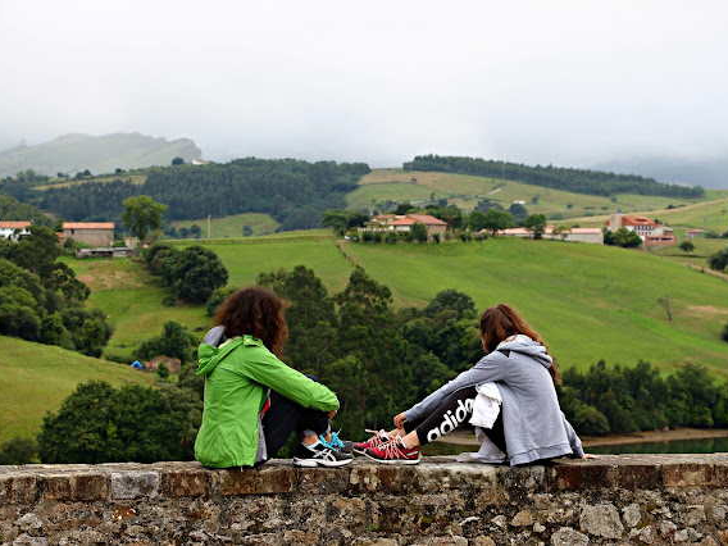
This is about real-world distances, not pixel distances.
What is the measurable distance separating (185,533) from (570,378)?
5683cm

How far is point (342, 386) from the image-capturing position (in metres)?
43.2

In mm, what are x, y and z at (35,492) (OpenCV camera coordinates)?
(-2282, 1527, 4949)

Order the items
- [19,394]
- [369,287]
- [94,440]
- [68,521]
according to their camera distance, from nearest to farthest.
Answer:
[68,521], [94,440], [19,394], [369,287]

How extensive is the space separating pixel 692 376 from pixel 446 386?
61.5 meters

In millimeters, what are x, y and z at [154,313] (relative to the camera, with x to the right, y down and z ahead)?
(-23056, 4454, 78417)

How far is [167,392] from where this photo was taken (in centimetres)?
4111

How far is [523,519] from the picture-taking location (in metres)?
5.20

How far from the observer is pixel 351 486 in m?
5.17

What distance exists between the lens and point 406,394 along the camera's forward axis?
178 feet

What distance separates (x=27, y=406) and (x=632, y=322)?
62.3m

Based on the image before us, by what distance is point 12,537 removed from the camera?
16.1ft

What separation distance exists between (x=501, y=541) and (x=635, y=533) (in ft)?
3.24

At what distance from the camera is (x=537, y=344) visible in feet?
18.2

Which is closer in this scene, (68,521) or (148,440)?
(68,521)

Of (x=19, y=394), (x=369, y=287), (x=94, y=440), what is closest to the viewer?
(x=94, y=440)

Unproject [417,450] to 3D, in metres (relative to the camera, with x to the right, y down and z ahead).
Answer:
(0.40, 1.34, 5.37)

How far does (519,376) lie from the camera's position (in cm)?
538

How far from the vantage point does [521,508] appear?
522cm

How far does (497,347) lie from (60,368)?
5275 centimetres

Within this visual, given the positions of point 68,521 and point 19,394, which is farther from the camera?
point 19,394

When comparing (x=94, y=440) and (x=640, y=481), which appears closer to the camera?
(x=640, y=481)

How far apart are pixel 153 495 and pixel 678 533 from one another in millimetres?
3839
